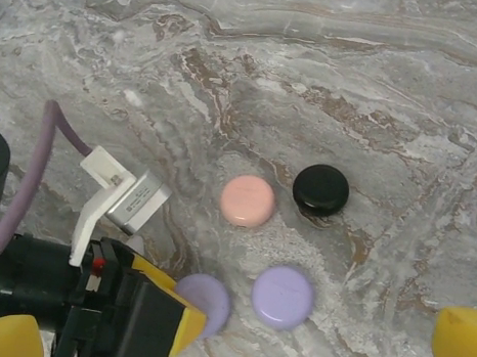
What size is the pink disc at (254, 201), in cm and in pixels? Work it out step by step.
Real size ≈ 4.8 cm
Endpoints: (220, 201), (274, 201)
Size in pixels = 274 − 220 = 54 px
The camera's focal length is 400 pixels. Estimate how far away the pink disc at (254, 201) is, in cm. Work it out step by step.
Depth = focal length × real size ÷ size in pixels = 400 × 4.8 ÷ 54 = 35.6 cm
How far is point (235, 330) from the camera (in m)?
0.321
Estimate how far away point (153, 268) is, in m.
0.299
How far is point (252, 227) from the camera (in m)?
0.361
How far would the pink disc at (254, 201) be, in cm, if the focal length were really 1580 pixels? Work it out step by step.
Depth = focal length × real size ÷ size in pixels = 1580 × 4.8 ÷ 54 = 140.4 cm
